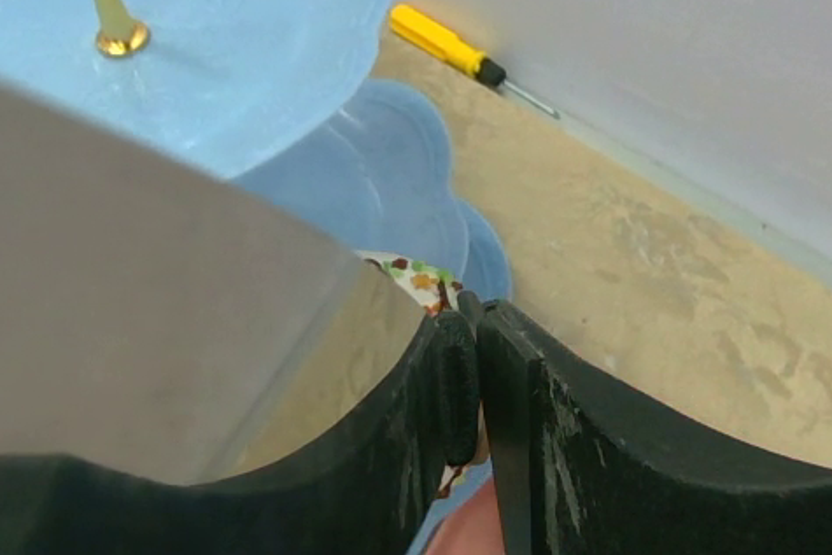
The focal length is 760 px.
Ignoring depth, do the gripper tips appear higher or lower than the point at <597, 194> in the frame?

lower

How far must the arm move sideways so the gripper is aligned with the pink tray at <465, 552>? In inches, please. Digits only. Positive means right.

1.8

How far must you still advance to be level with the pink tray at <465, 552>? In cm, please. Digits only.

1.1

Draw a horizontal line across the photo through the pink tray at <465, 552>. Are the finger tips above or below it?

above

